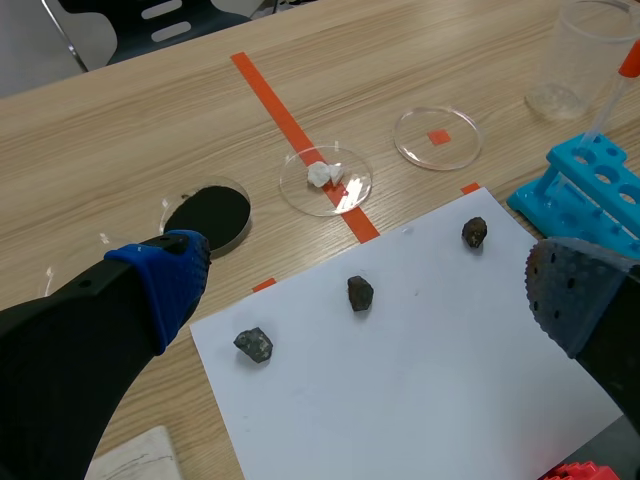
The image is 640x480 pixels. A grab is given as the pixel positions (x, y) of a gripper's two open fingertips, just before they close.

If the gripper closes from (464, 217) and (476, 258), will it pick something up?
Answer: Yes

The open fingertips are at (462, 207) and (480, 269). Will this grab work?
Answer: Yes

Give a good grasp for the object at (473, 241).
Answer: [[449, 237], [492, 236]]

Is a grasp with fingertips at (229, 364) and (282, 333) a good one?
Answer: Yes

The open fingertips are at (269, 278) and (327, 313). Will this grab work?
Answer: No

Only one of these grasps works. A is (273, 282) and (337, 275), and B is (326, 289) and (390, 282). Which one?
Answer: B

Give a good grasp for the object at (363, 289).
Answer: [[335, 296], [385, 296]]

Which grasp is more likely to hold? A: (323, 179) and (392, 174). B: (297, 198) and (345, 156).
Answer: B

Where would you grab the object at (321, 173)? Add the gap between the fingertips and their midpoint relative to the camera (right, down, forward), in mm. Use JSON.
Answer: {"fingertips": [[322, 197], [327, 162]], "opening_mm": 46, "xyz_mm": [1, -66, 383]}

